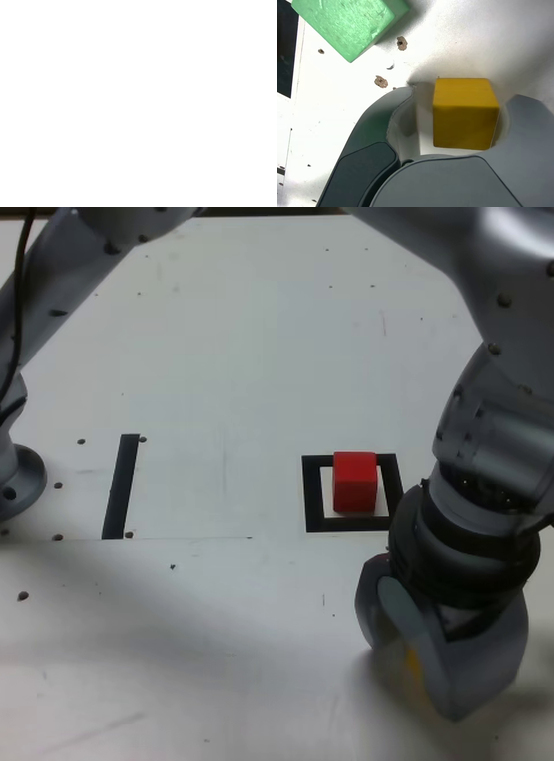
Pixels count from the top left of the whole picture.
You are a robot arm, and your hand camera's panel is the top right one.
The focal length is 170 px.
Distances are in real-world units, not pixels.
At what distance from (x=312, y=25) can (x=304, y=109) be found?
12.7 centimetres

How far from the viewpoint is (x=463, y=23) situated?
11.3 centimetres

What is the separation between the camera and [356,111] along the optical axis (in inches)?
6.87

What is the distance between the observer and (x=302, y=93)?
17.3 cm

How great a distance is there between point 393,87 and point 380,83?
12 mm

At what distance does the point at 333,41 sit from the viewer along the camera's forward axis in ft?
0.305

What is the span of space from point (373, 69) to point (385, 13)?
6.8 centimetres

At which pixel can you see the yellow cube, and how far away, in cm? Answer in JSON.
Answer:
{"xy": [465, 112], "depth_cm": 10.1}

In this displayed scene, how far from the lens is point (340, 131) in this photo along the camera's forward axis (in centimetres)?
19.7

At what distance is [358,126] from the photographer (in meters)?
0.087

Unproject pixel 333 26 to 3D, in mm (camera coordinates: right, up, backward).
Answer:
(-42, 41, -88)

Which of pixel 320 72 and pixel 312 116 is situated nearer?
pixel 320 72

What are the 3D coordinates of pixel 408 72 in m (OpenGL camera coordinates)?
(-0.005, 0.026, -0.140)

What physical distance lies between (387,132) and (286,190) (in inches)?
14.29

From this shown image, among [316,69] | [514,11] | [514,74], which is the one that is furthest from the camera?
[316,69]

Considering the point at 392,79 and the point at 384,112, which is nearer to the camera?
the point at 384,112

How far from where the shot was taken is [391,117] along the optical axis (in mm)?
89

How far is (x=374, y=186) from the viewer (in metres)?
0.060
